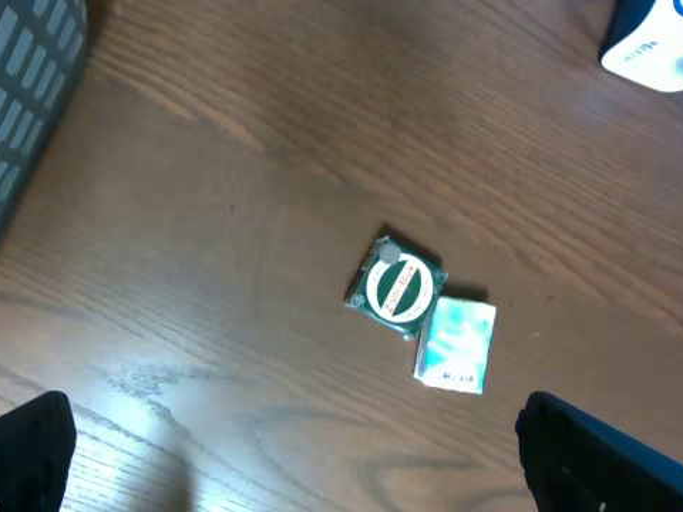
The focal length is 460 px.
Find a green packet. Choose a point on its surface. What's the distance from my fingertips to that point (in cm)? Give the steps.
Where the fingertips would meet: at (288, 420), depth ~ 9.5 cm
Green packet: at (451, 360), depth ~ 37.7 cm
Ahead = object depth - fingertip depth = 37.7 - 9.5 = 28.2 cm
Right of the fingertips ~ 13.1 cm
Down from the fingertips ~ 5.1 cm
Straight-line distance = sqrt(ahead**2 + right**2 + down**2) = sqrt(28.2**2 + 13.1**2 + 5.1**2) = 31.5 cm
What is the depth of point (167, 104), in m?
0.381
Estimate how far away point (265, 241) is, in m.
0.389
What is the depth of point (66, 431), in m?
0.097
